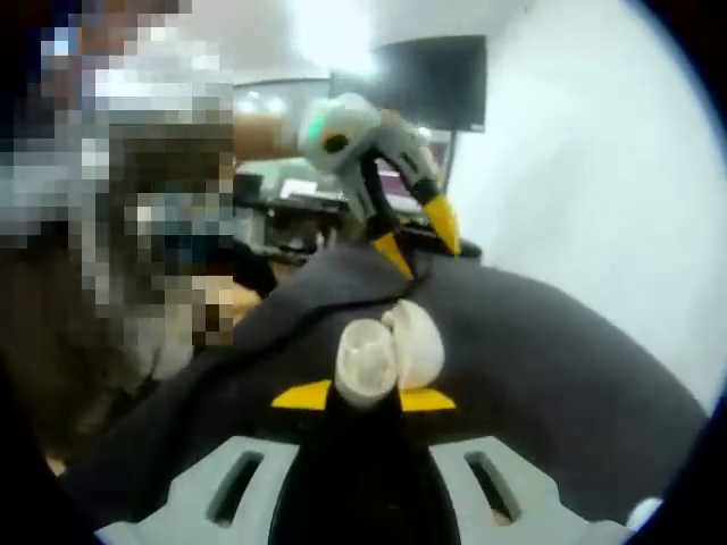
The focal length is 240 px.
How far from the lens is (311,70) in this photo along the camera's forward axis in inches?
80.21

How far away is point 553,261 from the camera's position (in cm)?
64.4

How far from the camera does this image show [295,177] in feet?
7.786

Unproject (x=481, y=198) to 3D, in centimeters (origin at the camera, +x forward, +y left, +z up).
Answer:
(134.3, -74.4, 48.1)

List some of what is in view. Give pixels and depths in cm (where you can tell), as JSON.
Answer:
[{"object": "person", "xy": [125, 227]}, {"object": "open case", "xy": [381, 350], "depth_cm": 10.9}, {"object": "dark monitor", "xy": [426, 78], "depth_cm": 53.9}]

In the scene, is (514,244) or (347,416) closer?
(347,416)

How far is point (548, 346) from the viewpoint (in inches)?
7.94

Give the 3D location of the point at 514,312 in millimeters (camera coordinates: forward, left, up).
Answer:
(296, -217, -56)

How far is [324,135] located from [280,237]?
2.001 m

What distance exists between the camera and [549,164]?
662 mm

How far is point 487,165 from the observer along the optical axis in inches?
48.84

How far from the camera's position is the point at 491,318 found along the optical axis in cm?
26.3

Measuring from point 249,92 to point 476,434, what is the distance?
11.388ft

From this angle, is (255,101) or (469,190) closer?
(469,190)

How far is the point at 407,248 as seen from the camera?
212mm

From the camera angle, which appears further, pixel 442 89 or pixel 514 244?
pixel 514 244

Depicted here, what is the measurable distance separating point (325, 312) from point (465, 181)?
71.34 inches

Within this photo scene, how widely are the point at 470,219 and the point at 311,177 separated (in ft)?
5.484
